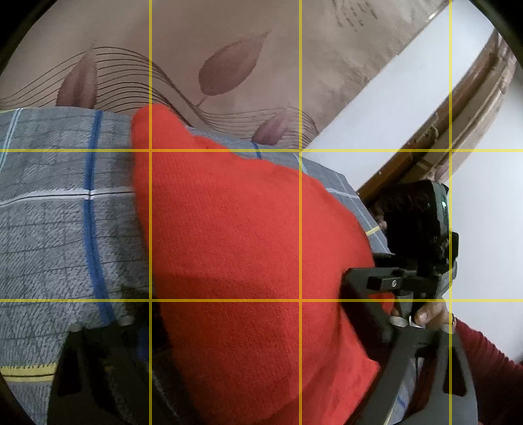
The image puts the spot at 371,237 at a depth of 40 centimeters.
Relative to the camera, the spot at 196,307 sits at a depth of 7 centimeters.
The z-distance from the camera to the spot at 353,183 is 66 centimeters.
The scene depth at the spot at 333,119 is 33 centimeters.
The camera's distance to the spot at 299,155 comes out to 38 centimeters.
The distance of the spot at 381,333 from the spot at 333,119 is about 36 centimeters.
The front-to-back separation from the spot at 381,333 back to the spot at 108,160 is 6 centimeters.
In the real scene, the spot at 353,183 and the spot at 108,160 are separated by 70 centimeters, point to point.
